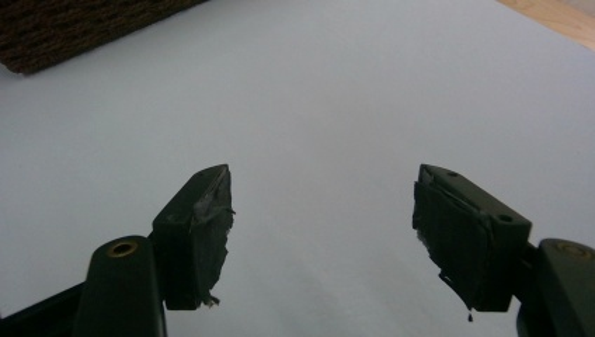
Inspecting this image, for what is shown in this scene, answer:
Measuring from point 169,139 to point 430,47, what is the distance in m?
0.255

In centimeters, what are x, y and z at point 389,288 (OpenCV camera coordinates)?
(5.6, 7.3, 18.5)

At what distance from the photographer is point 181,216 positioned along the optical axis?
0.071 meters

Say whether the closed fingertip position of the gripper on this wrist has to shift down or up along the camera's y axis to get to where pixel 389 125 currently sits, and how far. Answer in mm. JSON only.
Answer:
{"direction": "up", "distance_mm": 41}

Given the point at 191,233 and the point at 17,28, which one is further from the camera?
the point at 17,28

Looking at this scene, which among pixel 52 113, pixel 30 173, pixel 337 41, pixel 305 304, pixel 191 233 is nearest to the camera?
pixel 191 233

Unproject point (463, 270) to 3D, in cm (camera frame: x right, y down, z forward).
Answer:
(4.2, 2.6, 7.6)

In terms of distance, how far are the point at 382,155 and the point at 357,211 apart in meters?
0.052

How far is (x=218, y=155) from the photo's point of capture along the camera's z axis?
23.1cm

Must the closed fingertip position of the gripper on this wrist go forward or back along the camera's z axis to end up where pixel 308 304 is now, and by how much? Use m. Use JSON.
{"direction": "forward", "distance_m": 0.068}

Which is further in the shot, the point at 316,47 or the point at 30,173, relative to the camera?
the point at 316,47

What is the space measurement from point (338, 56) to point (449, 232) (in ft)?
0.782

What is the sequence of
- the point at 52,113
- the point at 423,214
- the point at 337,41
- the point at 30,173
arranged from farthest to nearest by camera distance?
the point at 337,41 → the point at 52,113 → the point at 30,173 → the point at 423,214

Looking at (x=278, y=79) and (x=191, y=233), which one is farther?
(x=278, y=79)

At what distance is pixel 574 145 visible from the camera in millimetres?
240

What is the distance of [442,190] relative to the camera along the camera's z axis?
8.5cm

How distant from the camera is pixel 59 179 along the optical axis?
0.219m

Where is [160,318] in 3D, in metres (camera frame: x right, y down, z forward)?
(-0.024, 0.026, 0.052)

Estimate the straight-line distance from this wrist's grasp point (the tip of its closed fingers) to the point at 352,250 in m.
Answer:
0.100

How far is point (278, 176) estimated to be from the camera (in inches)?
8.78

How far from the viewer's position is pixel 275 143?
23.7cm

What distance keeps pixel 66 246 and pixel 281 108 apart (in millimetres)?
179

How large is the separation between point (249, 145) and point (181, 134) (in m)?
0.055

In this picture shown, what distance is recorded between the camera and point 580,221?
0.686ft

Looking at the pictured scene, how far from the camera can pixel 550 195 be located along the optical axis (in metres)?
0.218

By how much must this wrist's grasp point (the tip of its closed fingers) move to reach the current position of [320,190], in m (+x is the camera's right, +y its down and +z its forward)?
(0.008, 0.009, 0.106)

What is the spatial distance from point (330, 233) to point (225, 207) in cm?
12.3
